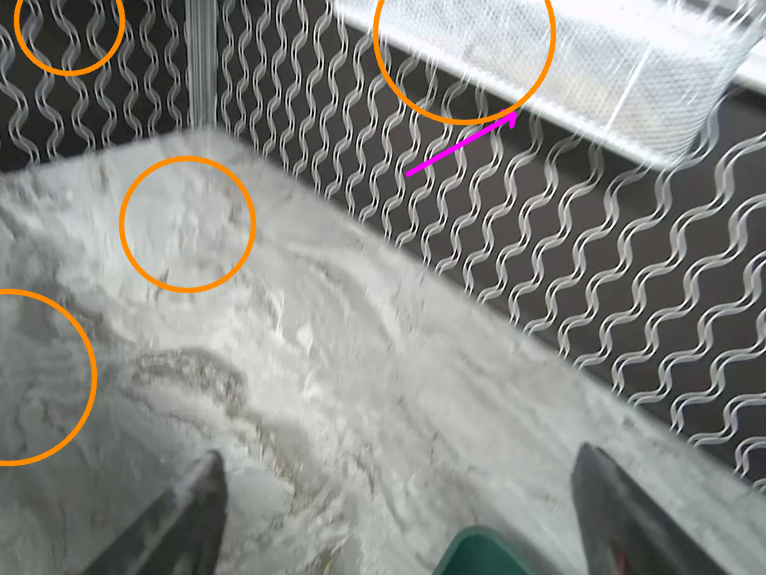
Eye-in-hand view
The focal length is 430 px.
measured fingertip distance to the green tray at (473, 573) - 31.9 centimeters.
